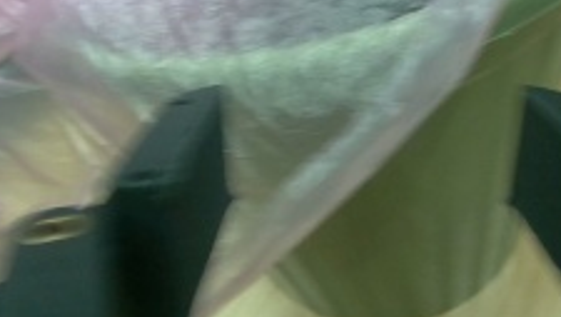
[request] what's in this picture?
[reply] A blurry close-up of a greenish bucket-like container with a translucent plastic liner over its rim, with dark gripper fingers at the left and right.
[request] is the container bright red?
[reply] No, it's a dull green.
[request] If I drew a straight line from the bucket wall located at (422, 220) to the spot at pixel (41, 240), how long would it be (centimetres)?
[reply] roughly 16.2 centimetres
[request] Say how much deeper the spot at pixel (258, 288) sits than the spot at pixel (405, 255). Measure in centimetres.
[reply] Close to 8.3 centimetres.
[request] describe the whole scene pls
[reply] A greenish container stands on a pale yellowish surface, with a translucent, slightly pinkish plastic liner draped over its rim and hanging down the outside. Dark gripper fingers show at the left and right, and the left one has a round brass-coloured part near it. The whole image is quite blurry.
